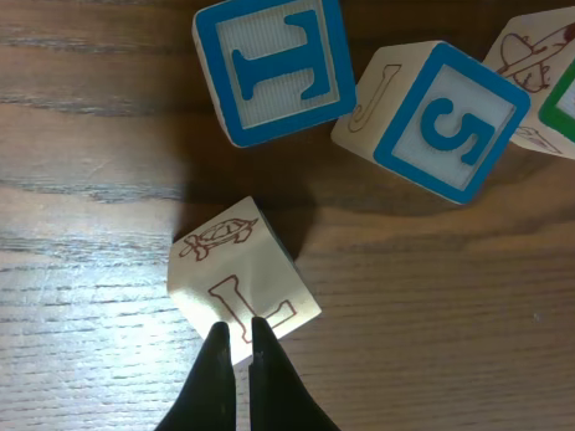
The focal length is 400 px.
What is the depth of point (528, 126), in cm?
10.4
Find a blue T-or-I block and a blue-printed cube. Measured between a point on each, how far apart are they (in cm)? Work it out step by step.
Blue T-or-I block: at (271, 36), depth ≈ 8.5 cm
Blue-printed cube: at (430, 126), depth ≈ 9.4 cm
Difference across the image ≈ 4.2 cm
Depth difference = 9.4 - 8.5 = 0.9 cm
Total distance = sqrt(difference across the image^2 + depth difference^2) = sqrt(4.2^2 + 0.9^2) = 4.3 cm
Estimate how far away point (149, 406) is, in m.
0.149
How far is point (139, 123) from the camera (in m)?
0.117
